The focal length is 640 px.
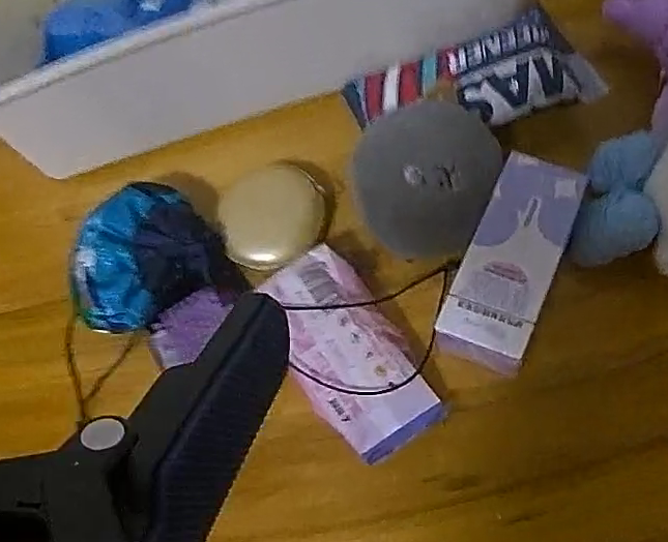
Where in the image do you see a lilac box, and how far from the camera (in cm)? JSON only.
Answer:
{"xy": [515, 267], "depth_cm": 23.4}

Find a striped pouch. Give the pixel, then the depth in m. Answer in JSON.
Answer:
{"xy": [487, 77], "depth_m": 0.269}

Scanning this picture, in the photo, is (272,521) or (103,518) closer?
(103,518)

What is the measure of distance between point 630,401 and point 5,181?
1.145 ft

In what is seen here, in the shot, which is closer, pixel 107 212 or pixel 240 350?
pixel 240 350

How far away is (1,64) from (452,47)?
253 mm

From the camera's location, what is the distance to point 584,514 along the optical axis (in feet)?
0.746

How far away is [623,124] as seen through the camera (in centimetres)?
28.6

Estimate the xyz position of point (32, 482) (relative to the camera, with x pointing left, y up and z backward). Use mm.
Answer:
(42, -30, -77)

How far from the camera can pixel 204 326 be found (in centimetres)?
27.2

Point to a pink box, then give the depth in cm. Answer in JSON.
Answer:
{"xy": [352, 354], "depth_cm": 25.0}

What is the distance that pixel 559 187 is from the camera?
244mm

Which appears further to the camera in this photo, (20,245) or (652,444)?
(20,245)

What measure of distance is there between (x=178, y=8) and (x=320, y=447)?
0.240 meters

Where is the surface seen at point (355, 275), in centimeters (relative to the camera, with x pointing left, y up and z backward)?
(-0.9, -0.2, -27.3)

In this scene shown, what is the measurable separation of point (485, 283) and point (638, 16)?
165mm

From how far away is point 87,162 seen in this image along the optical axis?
0.327 metres

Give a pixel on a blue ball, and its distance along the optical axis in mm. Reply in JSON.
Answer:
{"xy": [136, 256], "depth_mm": 277}

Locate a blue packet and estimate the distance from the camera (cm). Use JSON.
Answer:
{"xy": [111, 14], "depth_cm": 31.6}

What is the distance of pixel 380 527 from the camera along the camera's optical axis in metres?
0.242

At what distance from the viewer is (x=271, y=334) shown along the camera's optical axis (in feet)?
0.360

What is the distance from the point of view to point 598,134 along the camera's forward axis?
287 millimetres

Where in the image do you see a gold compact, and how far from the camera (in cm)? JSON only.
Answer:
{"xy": [273, 216], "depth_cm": 28.6}
